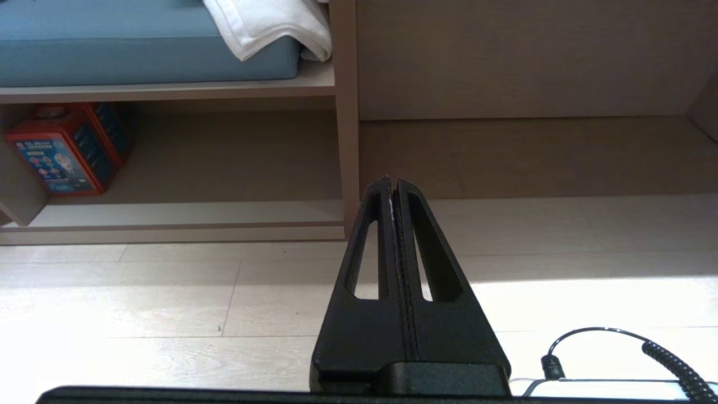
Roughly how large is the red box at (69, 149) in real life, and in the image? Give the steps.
Real span ≈ 17.5 cm
Edges: (37, 176), (94, 129)
Span in pixels = √((94 − 37)² + (176 − 129)²) = 74 px
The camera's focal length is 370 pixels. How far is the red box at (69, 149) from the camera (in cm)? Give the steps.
Distance = focal length × real span / span in pixels = 370 × 17.5 / 74 = 87.5 cm
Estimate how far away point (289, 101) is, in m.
1.181
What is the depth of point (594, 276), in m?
0.845
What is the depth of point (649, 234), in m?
0.924
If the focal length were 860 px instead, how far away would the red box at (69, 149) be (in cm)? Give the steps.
Distance = focal length × real span / span in pixels = 860 × 17.5 / 74 = 203.4 cm
